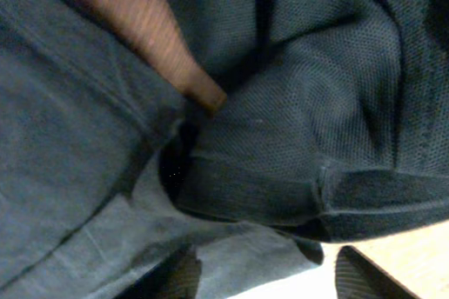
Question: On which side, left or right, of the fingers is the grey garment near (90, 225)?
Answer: left

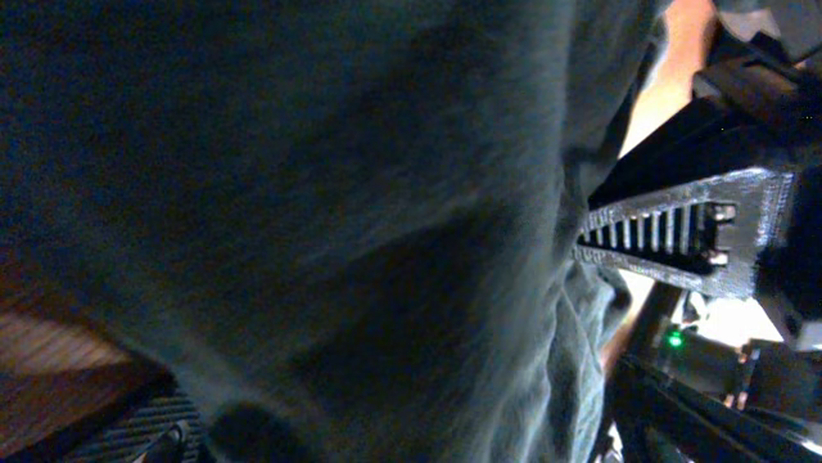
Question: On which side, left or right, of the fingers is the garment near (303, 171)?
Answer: left

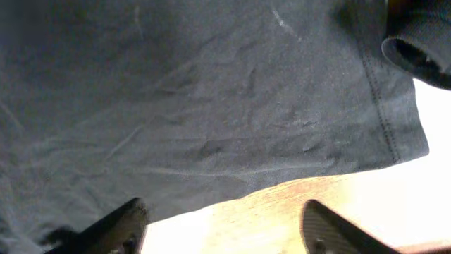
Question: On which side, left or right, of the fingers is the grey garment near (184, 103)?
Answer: left

